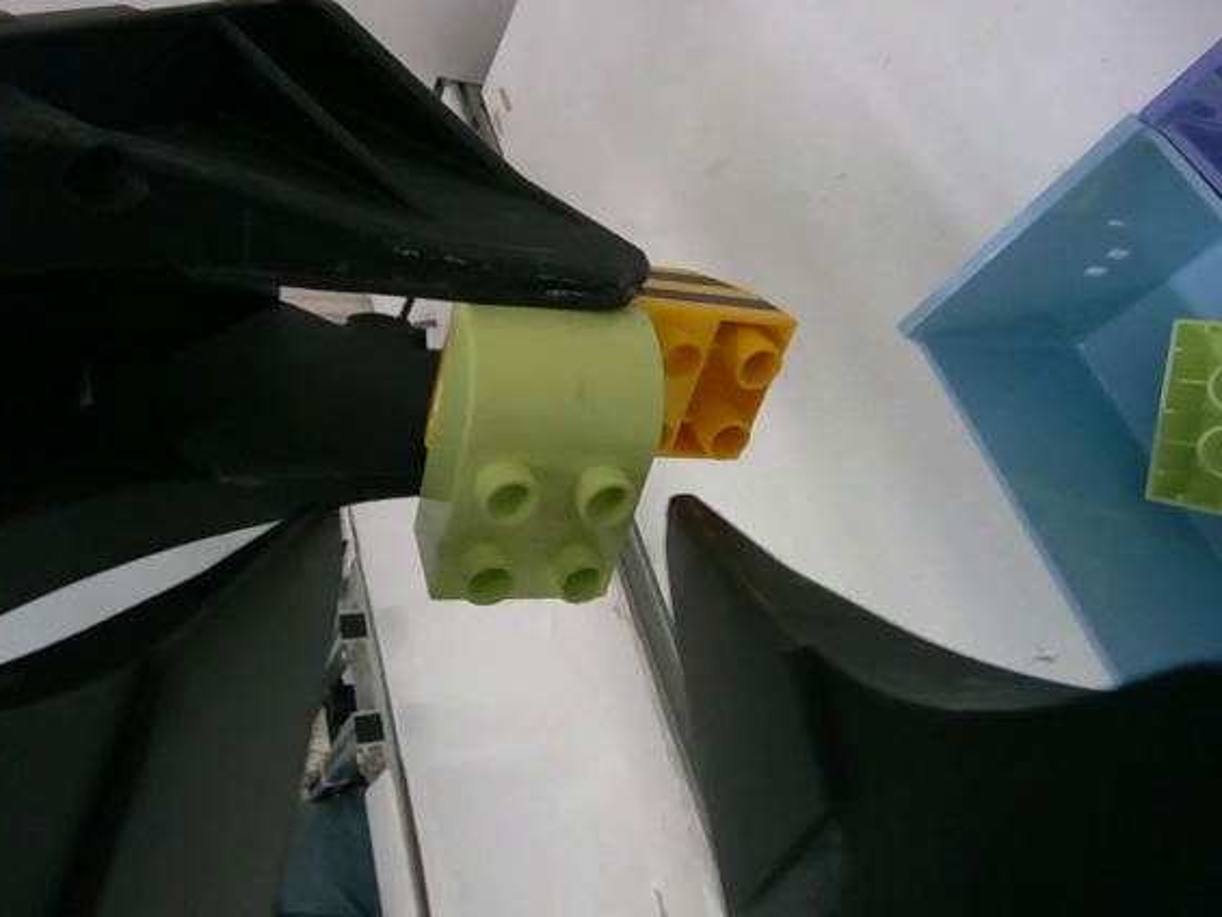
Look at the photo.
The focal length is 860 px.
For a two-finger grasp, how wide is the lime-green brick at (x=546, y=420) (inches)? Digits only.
1.4
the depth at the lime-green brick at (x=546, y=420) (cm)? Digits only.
12.7
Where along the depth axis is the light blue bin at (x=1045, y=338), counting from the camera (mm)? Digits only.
251
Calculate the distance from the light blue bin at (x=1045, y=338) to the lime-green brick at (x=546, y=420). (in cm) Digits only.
19.6
